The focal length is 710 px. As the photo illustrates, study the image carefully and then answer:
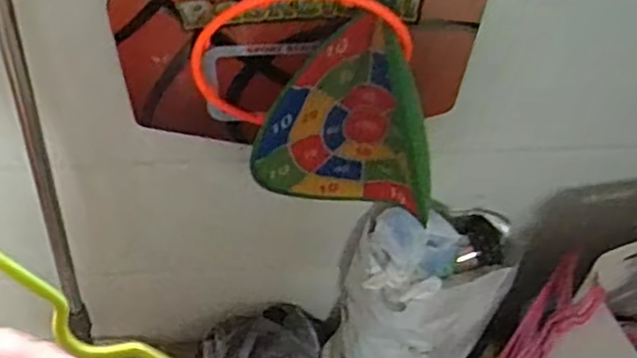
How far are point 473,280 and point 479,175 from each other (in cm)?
17.5

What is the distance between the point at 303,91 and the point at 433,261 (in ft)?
1.23

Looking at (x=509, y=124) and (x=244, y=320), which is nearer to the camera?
(x=509, y=124)

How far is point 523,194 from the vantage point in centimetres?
113.2

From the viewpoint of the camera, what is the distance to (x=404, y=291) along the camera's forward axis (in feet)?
3.33

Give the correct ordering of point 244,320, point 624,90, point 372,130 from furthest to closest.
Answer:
point 244,320 > point 624,90 > point 372,130

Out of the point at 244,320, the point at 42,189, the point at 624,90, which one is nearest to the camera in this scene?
the point at 42,189

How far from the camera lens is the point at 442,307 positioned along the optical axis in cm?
101.7

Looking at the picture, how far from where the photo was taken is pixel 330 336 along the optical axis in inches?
54.35

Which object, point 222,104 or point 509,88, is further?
point 509,88

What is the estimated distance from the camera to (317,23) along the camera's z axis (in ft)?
2.52

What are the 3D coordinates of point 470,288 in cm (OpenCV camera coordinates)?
(22.0, 16.0, 103.2)

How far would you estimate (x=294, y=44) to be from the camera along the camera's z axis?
0.80m

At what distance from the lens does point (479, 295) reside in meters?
1.06

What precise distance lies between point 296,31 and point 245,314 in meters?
0.69

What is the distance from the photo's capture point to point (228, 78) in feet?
2.70

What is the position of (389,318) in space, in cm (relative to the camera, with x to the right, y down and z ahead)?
(10.5, 20.6, 104.6)

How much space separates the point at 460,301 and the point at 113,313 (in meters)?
0.64

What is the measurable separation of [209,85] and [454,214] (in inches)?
20.17

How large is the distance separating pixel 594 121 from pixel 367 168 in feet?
1.16

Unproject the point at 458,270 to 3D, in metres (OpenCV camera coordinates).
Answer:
(0.209, 0.137, 1.068)

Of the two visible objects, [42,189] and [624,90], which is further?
[624,90]

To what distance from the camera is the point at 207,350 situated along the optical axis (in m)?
1.33
